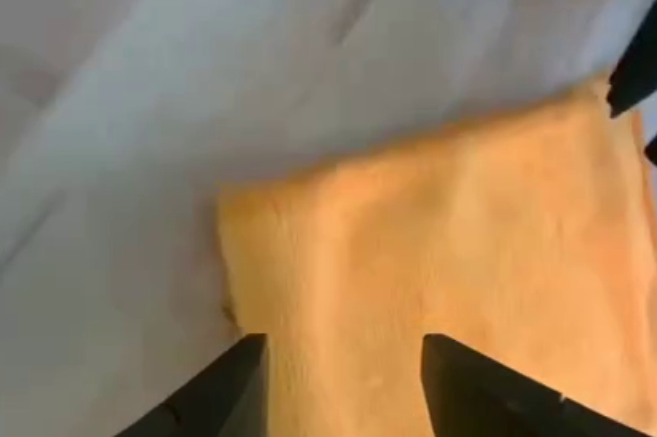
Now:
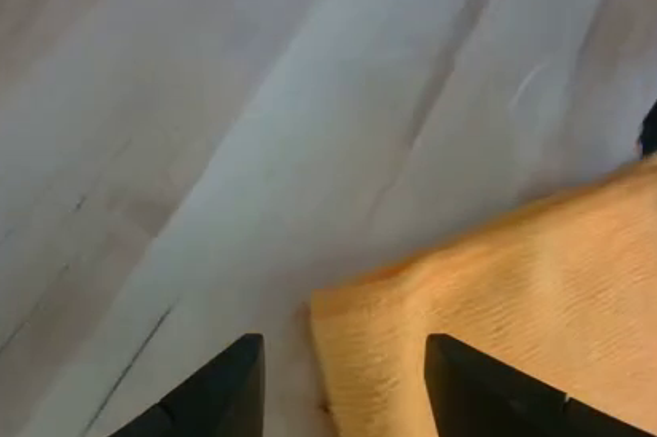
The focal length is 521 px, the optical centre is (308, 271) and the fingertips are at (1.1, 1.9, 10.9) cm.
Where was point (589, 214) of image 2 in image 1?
[513, 137]
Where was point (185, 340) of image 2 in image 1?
[74, 232]
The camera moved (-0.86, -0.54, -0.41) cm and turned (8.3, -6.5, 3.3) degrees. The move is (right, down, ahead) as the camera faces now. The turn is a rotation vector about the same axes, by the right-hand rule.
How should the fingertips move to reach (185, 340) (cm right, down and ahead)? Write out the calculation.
In image 1: (74, 232)
Lens distortion: small
Corrected for the turn = (74, 232) rotated by (-8.3, 6.5, -3.3) degrees = (142, 319)
Shift in x = 142 - 185 = -43 px
Pixels from centre = 142 - 308 = -166 px
Depth = (focal length * move right - pixels from centre * move ahead) / shift = (521 * (-0.86) - (-166) * (-0.41)) / (-43) = (-448.06 - 68.06) / (-43) = -516.12 / (-43) = 12.0 cm
Right of the camera = (x - centre x) * depth / focal length = (185 - 308) * 12.0 / 521 = -2.8 cm
Down from the camera = (y - centre y) * depth / focal length = (340 - 271) * 12.0 / 521 = 1.6 cm
From the fingertips = (right, down, depth) - fingertips = (-2.8, 1.6, 12.0) - (1.1, 1.9, 10.9) = (-3.9, -0.3, 1.1) cm
Between the fingers? maybe
